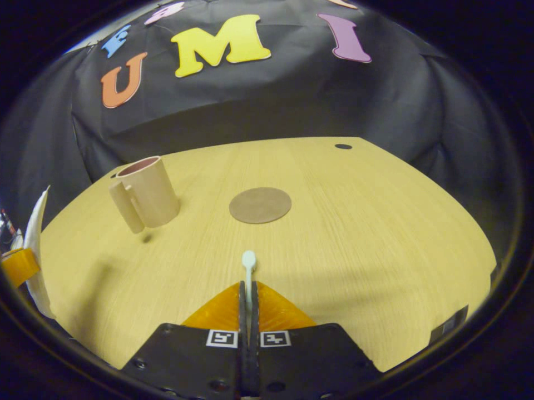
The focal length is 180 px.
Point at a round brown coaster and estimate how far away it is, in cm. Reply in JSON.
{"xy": [261, 204], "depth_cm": 25.0}
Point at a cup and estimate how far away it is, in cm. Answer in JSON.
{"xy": [142, 193], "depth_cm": 19.9}
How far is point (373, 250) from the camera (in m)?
0.151
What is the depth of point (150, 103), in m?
0.521
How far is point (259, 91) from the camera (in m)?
0.478
